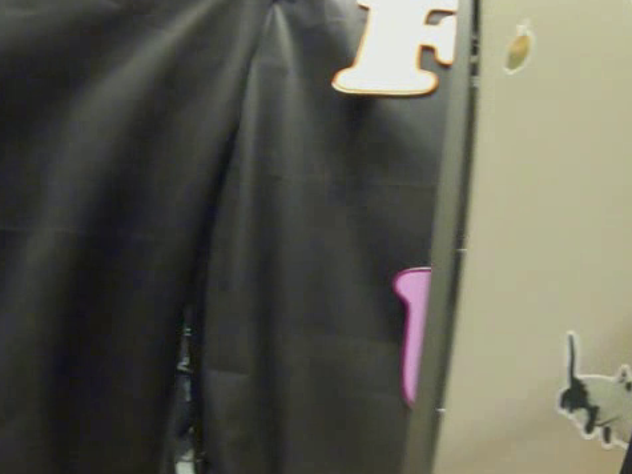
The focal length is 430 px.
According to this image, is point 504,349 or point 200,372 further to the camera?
point 200,372

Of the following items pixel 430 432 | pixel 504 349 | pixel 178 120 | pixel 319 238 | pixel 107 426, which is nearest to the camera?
pixel 504 349

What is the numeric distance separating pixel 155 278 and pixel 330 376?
0.338 m

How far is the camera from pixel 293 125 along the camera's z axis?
29.86 inches

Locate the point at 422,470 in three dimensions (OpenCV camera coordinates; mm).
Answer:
(73, 189, 255)

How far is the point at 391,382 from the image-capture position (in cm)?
62.7

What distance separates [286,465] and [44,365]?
500 mm

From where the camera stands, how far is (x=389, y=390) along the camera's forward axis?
0.626 meters

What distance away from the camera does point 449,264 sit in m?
0.272

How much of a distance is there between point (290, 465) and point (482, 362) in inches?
24.02

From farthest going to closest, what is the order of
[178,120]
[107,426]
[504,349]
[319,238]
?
[319,238]
[178,120]
[107,426]
[504,349]

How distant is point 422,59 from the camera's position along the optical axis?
25.78 inches

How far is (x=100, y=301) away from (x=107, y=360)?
88 mm

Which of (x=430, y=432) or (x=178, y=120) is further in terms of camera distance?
(x=178, y=120)

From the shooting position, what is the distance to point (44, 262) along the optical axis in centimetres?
41.3

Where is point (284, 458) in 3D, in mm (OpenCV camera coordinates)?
(-73, 452, 680)

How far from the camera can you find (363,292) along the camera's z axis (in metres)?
0.668

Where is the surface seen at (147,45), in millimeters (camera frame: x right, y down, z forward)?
(-252, -328, 528)

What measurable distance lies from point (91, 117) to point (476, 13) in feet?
1.432

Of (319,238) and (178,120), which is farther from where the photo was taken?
(319,238)

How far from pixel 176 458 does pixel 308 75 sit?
0.847 metres

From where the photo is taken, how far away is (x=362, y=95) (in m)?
0.698

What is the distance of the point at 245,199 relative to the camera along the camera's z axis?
725 millimetres
